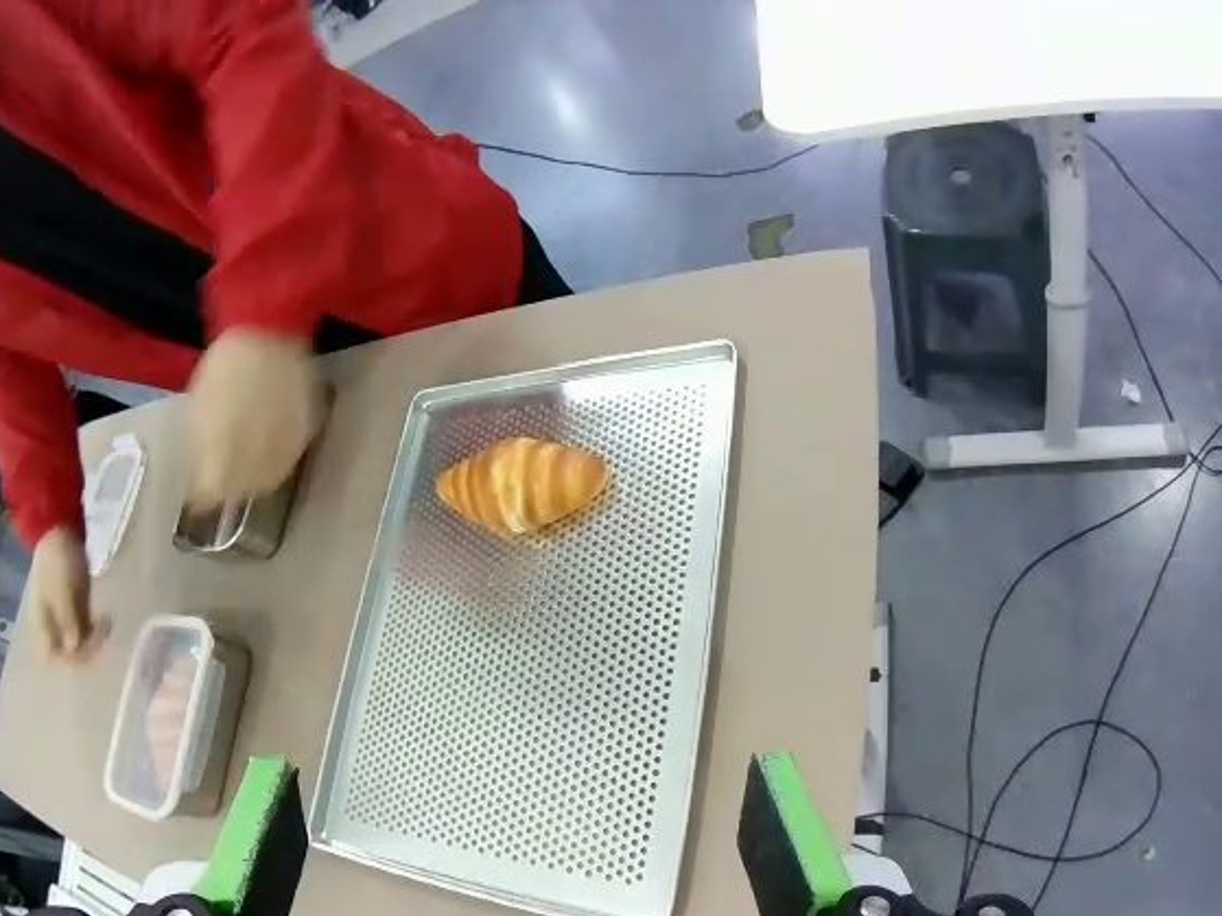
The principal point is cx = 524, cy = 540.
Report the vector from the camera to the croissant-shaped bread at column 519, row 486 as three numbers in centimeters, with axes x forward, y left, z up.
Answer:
(56.3, 0.4, 3.8)
